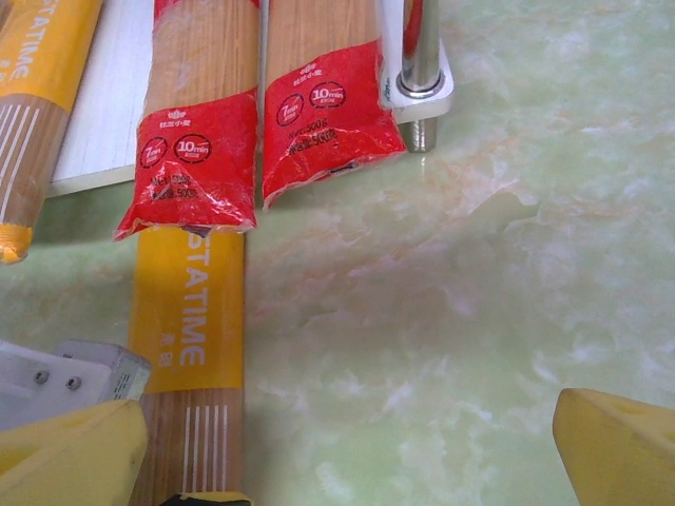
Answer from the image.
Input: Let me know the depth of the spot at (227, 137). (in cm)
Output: approx. 24.6 cm
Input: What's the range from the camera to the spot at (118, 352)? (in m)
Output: approx. 0.183 m
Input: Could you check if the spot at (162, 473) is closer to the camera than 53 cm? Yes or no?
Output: yes
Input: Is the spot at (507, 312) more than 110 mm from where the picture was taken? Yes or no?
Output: yes
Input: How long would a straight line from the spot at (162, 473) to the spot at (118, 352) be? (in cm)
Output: approx. 10.2 cm
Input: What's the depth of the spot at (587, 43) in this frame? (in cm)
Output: approx. 33.6 cm
